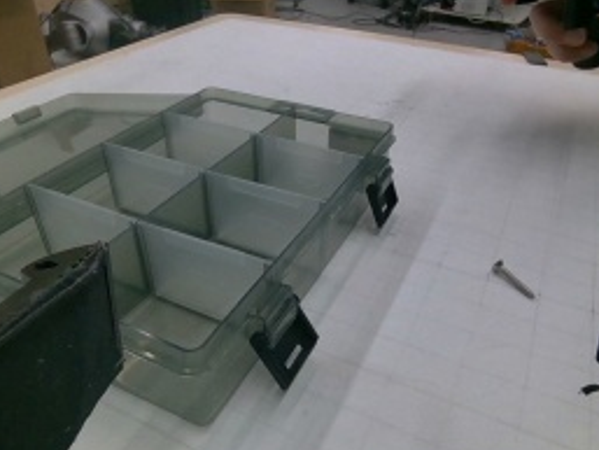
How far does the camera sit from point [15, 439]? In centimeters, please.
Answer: Depth: 6.1cm.
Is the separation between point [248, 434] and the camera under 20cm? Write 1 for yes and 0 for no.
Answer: 1
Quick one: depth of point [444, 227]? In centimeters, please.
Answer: That's 28.2cm.
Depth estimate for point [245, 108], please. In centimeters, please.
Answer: Depth: 32.8cm.
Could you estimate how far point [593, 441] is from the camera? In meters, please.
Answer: Maybe 0.173m.
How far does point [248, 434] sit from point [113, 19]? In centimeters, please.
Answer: About 239.7cm, straight-line.
